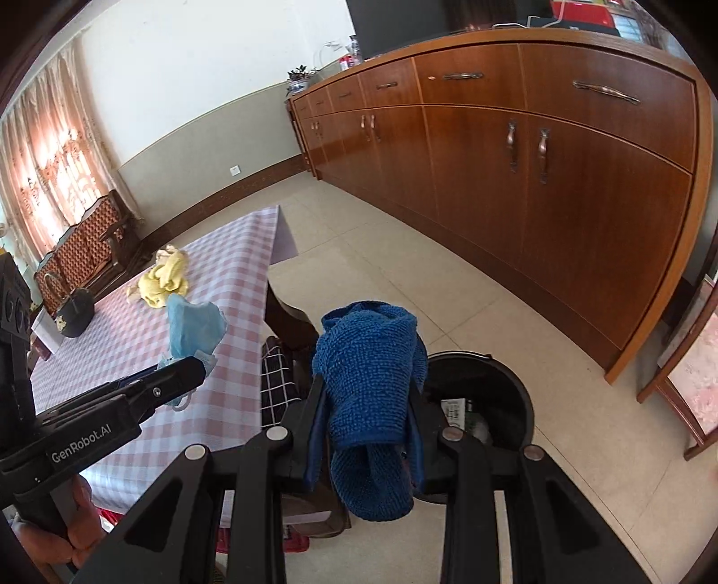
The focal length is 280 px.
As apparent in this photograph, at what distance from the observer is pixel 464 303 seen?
0.821m

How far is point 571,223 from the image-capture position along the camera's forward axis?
458 mm

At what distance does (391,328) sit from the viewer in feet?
0.353

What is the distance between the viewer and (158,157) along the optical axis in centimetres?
172.3

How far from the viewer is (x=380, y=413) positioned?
0.084 meters

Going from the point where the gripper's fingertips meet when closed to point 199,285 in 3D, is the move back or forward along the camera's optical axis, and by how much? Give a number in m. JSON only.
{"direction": "forward", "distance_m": 0.224}

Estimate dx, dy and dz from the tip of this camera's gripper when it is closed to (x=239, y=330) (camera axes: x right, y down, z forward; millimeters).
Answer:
(-136, -13, 152)

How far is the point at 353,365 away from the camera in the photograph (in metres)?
0.098

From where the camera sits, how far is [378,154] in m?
1.075

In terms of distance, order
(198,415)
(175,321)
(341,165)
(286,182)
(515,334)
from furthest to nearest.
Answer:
(286,182)
(341,165)
(515,334)
(198,415)
(175,321)

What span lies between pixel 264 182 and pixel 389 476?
2823mm

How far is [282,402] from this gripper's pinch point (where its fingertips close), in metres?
0.509

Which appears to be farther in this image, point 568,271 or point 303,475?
point 568,271

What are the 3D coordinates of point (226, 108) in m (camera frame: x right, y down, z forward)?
(-1.219, -1.815, 1.769)

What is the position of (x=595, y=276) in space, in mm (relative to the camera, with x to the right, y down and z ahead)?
(531, -75, 455)

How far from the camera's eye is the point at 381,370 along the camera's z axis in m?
0.094

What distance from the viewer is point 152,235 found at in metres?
2.115

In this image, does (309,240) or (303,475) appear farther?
(309,240)

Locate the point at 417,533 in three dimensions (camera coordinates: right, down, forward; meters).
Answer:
(0.112, 0.449, 0.412)

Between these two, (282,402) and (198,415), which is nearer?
(198,415)

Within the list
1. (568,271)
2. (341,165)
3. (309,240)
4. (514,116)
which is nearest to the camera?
(514,116)

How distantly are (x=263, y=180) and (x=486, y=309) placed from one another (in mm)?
2436

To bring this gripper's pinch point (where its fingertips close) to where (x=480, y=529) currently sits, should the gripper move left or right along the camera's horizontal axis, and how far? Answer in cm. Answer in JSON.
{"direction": "right", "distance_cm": 2.4}

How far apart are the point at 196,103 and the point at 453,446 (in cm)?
286.8

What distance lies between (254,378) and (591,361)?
79.6 cm

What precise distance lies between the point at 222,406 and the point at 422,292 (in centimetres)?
77.4

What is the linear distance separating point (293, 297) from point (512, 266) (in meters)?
0.780
